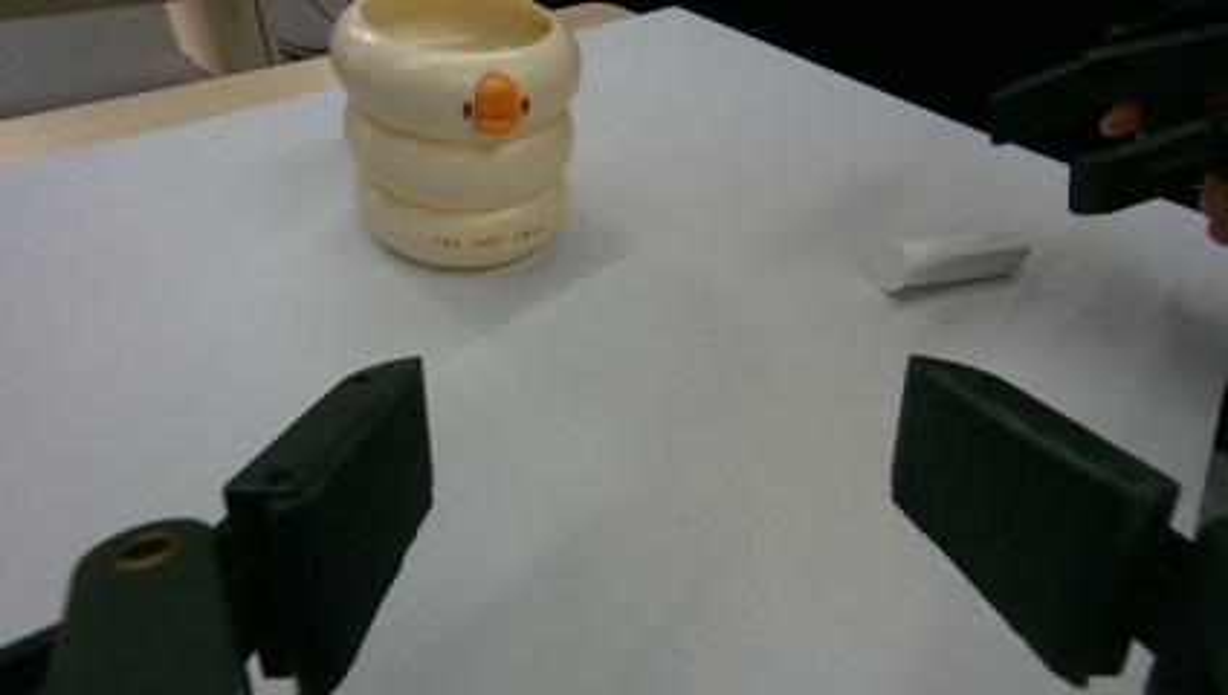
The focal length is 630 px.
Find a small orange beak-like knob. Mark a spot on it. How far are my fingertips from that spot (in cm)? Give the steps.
Where the fingertips would meet: at (667, 389), depth ≈ 11.4 cm
Small orange beak-like knob: at (493, 102), depth ≈ 23.7 cm
Forward = object depth - fingertip depth = 23.7 - 11.4 = 12.3 cm
Right of the fingertips ≈ -5.5 cm
Down from the fingertips ≈ -10.0 cm
Distance = sqrt(forward^2 + right^2 + down^2) = sqrt(12.3^2 + (-5.5)^2 + (-10.0)^2) = 16.8 cm
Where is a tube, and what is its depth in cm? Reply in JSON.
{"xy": [951, 262], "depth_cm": 32.1}
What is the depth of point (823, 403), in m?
0.269
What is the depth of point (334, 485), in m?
0.068
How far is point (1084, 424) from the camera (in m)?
0.281
